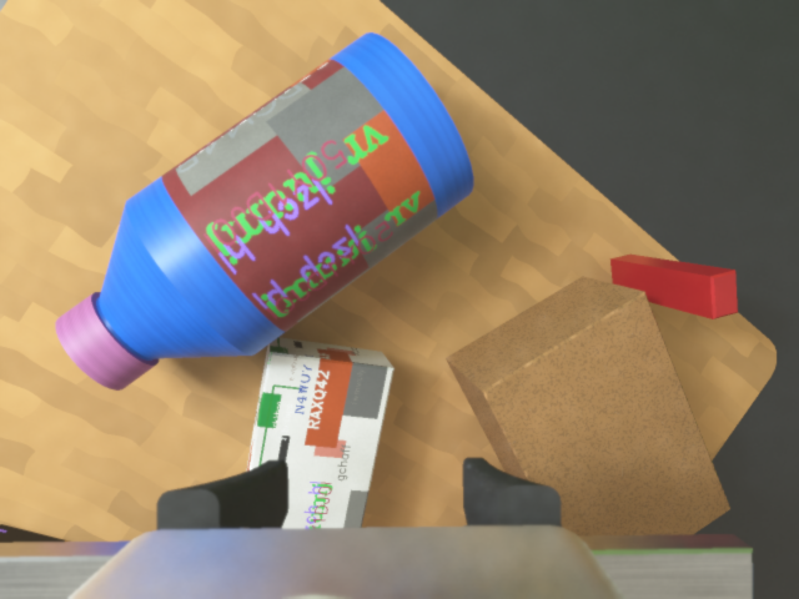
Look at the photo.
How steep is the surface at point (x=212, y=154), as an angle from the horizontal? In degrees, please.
60 degrees
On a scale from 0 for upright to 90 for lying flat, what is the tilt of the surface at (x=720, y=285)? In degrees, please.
89 degrees
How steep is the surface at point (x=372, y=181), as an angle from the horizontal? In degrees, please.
11 degrees
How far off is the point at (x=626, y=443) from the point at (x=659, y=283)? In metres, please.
0.065 meters
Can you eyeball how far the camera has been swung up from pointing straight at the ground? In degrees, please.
17 degrees
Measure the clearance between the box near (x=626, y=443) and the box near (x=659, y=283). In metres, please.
0.011 meters
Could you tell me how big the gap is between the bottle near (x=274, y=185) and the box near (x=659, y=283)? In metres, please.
0.086 meters
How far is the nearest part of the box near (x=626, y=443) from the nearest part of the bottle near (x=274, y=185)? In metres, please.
0.059 meters
